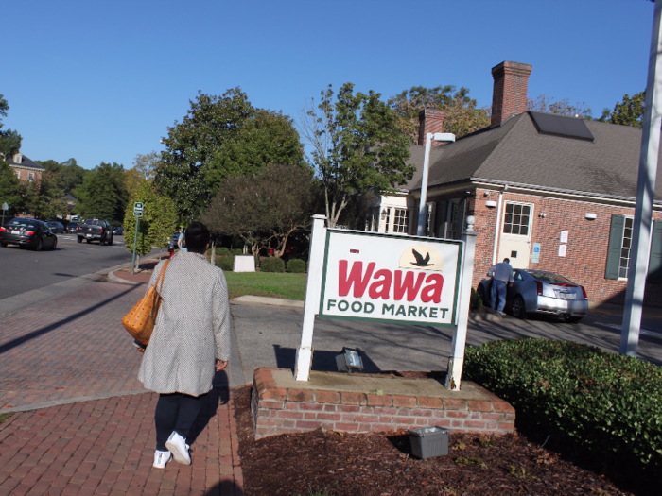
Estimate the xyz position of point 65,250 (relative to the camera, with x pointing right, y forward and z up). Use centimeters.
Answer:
(-1430, 2914, -15)

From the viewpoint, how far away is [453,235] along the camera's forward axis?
21.0 metres

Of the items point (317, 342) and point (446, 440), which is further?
point (317, 342)

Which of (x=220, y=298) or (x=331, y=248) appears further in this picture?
(x=331, y=248)

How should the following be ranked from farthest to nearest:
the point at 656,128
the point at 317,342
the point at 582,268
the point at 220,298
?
the point at 582,268
the point at 317,342
the point at 656,128
the point at 220,298

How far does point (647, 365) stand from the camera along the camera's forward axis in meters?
4.86

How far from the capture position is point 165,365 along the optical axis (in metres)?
3.64

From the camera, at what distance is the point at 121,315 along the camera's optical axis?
10.7 meters

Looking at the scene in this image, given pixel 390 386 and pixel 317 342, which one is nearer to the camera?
pixel 390 386

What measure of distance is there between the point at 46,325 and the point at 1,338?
1278 mm

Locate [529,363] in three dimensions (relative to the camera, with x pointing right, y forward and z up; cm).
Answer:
(176, 480, -102)

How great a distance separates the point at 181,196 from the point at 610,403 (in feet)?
117

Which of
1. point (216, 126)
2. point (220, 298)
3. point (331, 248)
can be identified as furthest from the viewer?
point (216, 126)

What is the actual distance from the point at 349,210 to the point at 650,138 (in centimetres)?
1868

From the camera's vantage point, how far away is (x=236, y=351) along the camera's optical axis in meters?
7.93

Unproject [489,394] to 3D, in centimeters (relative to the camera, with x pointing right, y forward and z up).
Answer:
(137, 468, -127)

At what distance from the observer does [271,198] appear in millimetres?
23859

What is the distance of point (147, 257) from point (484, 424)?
1199 inches

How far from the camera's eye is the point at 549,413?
4078 mm

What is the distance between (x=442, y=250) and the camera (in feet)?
15.7

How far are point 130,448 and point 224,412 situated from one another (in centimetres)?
117

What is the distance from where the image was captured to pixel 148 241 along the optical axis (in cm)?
2070

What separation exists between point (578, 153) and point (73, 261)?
2127 cm
